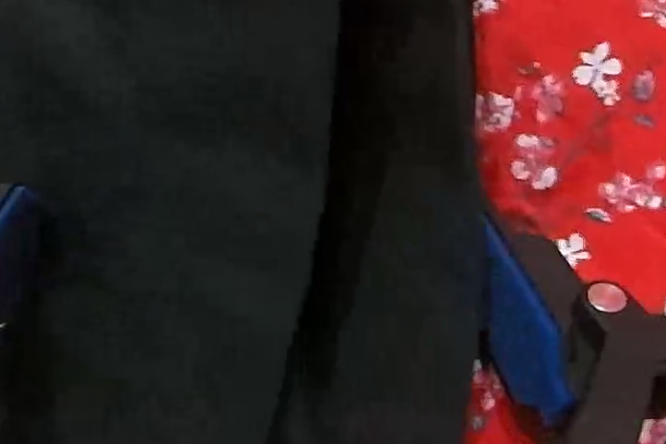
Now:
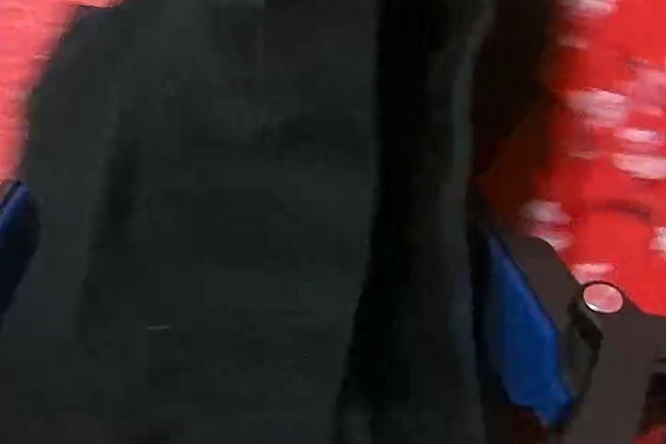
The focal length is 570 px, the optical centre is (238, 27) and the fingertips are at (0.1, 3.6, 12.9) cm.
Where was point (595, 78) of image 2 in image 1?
[483, 79]
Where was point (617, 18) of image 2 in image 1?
[509, 20]
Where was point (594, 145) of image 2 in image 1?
[482, 149]
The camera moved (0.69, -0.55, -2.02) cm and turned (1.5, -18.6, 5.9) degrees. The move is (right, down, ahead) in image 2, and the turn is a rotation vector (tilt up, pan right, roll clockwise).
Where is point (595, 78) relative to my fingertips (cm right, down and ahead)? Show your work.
Match in image 1: (483, 79)
Lens distortion: too large to triangulate
Depth: about 11.8 cm
Right of the camera: about 8.6 cm
Down from the camera: about 1.2 cm
From the fingertips = (right, down, depth) - fingertips = (8.6, 1.2, 11.8) - (0.1, 3.6, 12.9) = (8.5, -2.4, -1.1) cm
Between the fingers? no
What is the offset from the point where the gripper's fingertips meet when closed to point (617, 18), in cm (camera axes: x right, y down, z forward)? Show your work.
Match in image 1: (509, 20)
Lens distortion: too large to triangulate
Depth: about 11.9 cm
Right of the camera: about 9.4 cm
Down from the camera: about -0.2 cm
From the fingertips = (right, down, depth) - fingertips = (9.4, -0.2, 11.9) - (0.1, 3.6, 12.9) = (9.3, -3.8, -1.0) cm
Between the fingers? no
